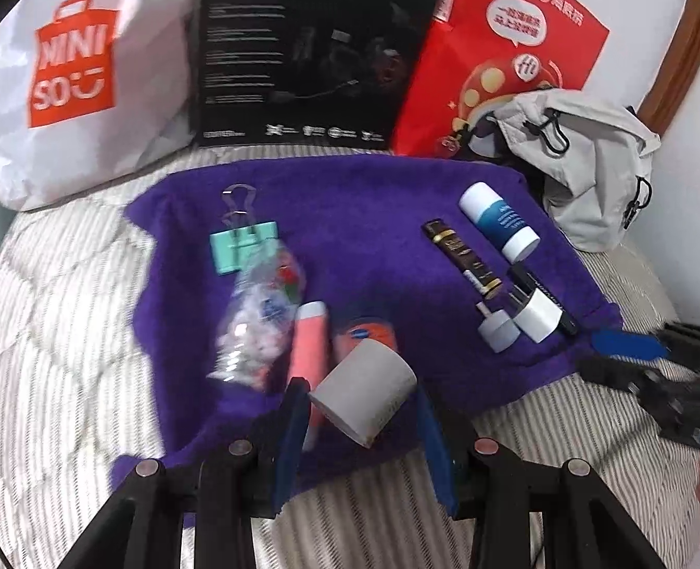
Please tell me the depth of the black box at pixel <310, 42> as seen from the camera. In meters, please. Number only.
Answer:
0.226
Please compare the point at <493, 517> and the point at <309, 231> and say which is nearer to the camera.
Answer:
point at <493, 517>
How far back from the lens is the purple towel at pixel <367, 213>? In meters, please. Number only.
Answer:
0.257
Is the teal binder clip at pixel <242, 245> or is the grey cylinder at pixel <364, 398> the farther one from the camera?
Answer:
teal binder clip
What's farther from the viewpoint: the point at <576, 78> or the point at <368, 539>?
Answer:
point at <576, 78>
Tell me the distance between the camera and the pink tube at pixel <310, 344>. In meters, please. Number only.
Answer:
0.163
How far does the camera sit from the point at <618, 221>? In meters, please. Number only.
Answer:
0.268
